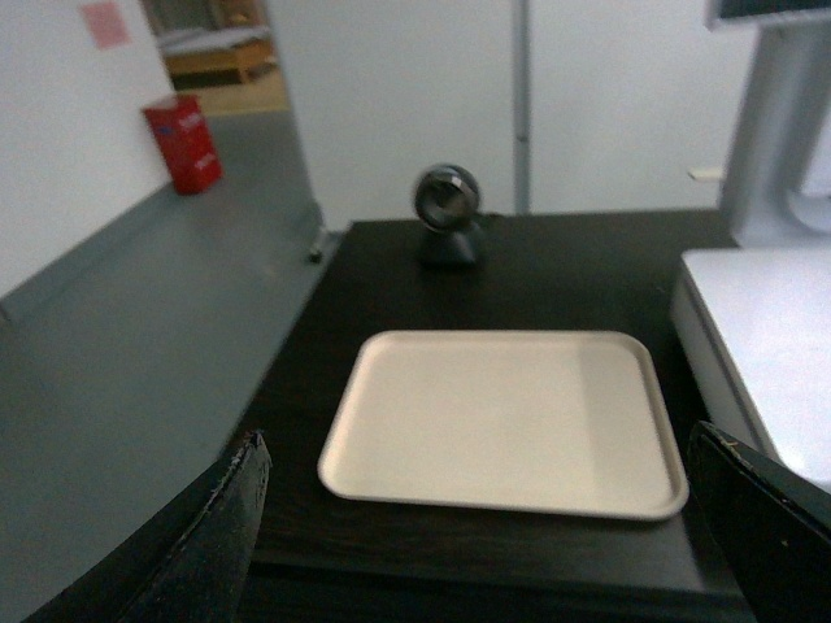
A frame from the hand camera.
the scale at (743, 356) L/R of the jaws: Right.
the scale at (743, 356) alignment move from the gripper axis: 24 cm to the right / 16 cm down.
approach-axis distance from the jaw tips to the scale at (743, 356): 26 cm.
